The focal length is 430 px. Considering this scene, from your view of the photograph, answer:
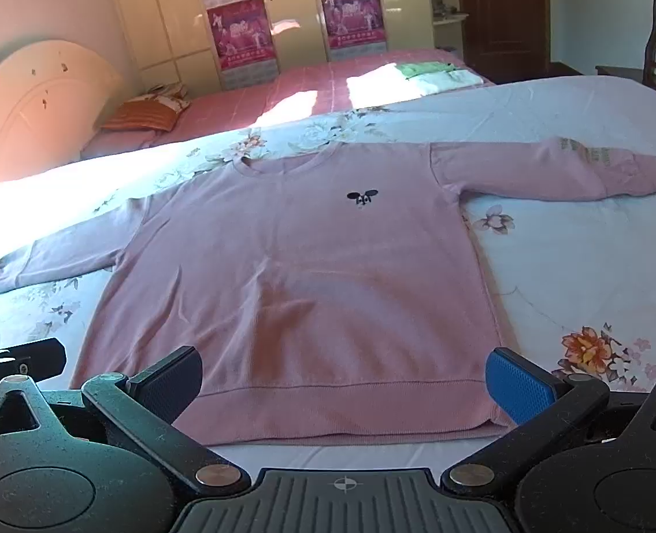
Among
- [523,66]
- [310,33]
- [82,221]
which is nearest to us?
[82,221]

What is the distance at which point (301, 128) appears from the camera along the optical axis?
862 mm

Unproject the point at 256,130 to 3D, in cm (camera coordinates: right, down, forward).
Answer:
(-15.7, -29.3, 89.5)

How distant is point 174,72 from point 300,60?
0.888m

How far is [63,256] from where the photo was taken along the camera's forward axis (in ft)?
2.189

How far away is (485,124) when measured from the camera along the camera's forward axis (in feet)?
2.409

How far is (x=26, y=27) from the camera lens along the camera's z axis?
1422mm

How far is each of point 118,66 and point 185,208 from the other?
2297 mm

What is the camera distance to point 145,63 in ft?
8.448

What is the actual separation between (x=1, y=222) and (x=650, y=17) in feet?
10.842

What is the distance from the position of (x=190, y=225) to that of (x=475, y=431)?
0.509 meters

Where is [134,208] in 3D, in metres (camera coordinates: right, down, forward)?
(-0.355, -0.102, 0.733)

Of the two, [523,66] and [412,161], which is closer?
[412,161]

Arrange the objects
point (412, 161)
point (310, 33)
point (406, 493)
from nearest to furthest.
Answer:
1. point (406, 493)
2. point (412, 161)
3. point (310, 33)

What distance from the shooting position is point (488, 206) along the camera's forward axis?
1.803ft

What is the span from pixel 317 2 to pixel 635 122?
240.0 centimetres

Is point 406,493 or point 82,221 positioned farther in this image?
point 82,221

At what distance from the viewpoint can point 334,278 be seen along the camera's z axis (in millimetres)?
495

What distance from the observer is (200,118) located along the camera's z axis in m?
2.026

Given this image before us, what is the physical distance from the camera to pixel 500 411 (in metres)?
0.328

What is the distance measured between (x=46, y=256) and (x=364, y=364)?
63.1 centimetres

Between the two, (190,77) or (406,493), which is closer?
(406,493)

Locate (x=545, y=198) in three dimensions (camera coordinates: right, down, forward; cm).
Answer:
(29.9, -9.2, 53.7)
